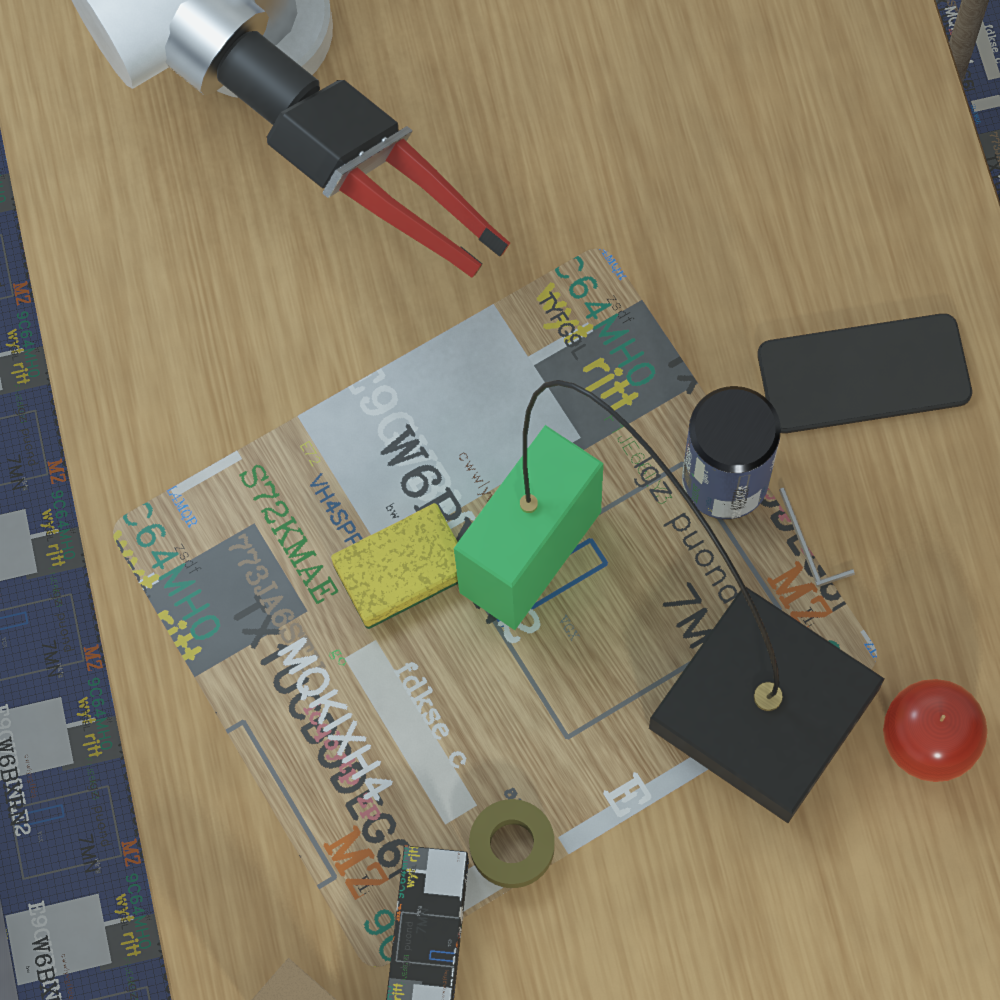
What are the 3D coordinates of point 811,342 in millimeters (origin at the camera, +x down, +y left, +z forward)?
(-121, -240, 2061)

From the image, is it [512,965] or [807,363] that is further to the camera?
[807,363]

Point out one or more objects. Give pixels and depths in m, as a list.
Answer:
- phone [865, 372]: 2.053 m
- hex key [806, 549]: 2.015 m

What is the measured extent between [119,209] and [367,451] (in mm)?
285

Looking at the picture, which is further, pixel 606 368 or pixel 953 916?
pixel 606 368

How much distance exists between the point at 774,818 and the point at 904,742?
115 mm

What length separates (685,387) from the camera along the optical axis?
2.061 metres

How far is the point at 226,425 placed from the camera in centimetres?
206.0

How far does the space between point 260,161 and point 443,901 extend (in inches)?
24.23

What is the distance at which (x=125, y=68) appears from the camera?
185.3 centimetres

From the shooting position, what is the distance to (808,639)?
1957mm

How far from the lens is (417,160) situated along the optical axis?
188.1 centimetres

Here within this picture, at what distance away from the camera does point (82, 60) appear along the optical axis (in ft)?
7.075

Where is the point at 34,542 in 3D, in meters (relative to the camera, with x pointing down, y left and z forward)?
(0.048, 0.521, 2.995)

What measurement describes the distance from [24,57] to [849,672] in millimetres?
827

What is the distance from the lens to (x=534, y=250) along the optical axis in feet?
6.884

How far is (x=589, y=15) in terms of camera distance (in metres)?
2.159

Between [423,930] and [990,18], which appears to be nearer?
[423,930]
